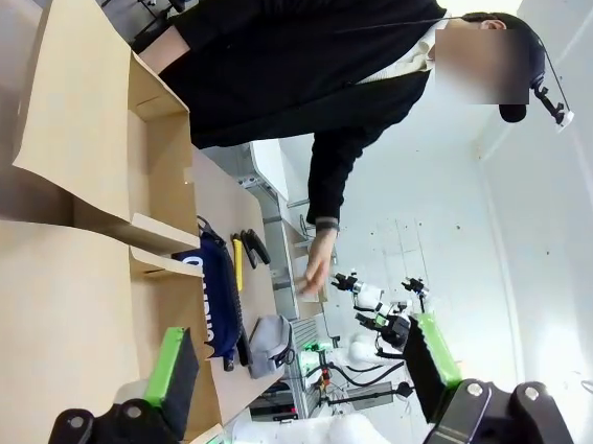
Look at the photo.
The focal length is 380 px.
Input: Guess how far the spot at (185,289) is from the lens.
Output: Maybe 534 millimeters.
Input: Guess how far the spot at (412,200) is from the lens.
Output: Maybe 3478 millimeters.
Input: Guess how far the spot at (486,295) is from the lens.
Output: Maybe 3135 millimeters.
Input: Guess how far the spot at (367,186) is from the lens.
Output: Maybe 3573 millimeters.
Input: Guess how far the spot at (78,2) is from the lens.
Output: Maybe 276 millimeters.
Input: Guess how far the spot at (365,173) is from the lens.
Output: Maybe 3610 millimeters.
